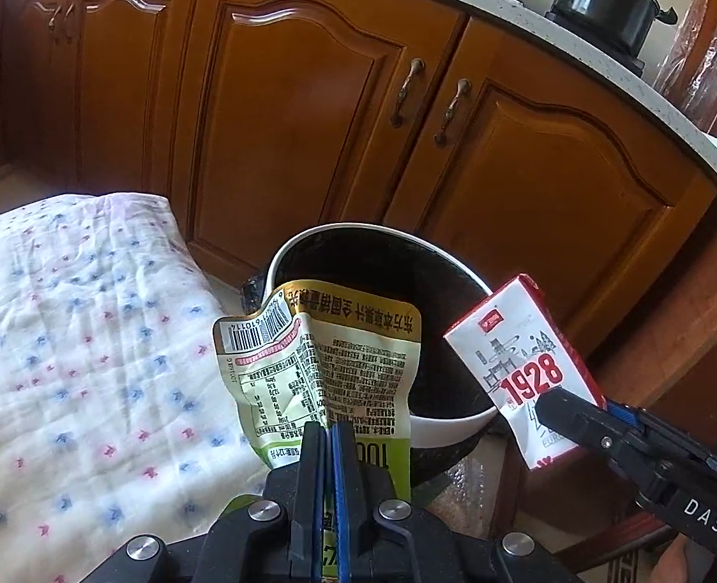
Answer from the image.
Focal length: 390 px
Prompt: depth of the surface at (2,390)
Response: 157mm

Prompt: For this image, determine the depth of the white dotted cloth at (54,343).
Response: 193mm

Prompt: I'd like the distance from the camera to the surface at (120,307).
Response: 229mm

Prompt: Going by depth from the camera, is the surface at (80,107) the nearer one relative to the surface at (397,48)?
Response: no

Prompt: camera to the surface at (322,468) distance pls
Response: 94mm

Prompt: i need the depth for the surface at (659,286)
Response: 617mm

